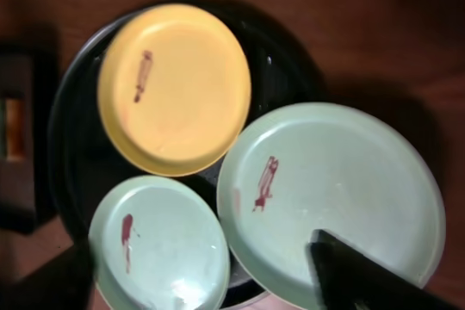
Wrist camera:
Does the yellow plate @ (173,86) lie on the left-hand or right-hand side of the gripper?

Left

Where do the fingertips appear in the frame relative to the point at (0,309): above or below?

Above

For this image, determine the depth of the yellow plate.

33.0 cm

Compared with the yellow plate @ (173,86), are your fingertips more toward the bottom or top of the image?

Bottom

